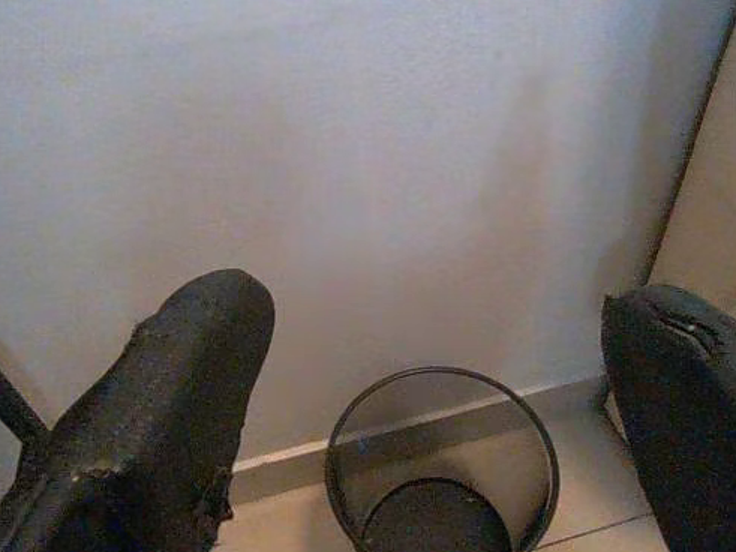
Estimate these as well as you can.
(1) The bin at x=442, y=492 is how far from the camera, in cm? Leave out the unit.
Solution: 87.4
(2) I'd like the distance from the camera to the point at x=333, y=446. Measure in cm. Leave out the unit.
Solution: 75.8
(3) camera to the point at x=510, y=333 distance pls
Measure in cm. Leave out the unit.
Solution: 85.3
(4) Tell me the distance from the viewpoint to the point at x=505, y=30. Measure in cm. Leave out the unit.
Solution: 53.1
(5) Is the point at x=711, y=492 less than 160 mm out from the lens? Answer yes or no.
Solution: yes
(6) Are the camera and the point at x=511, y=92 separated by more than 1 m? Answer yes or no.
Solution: no
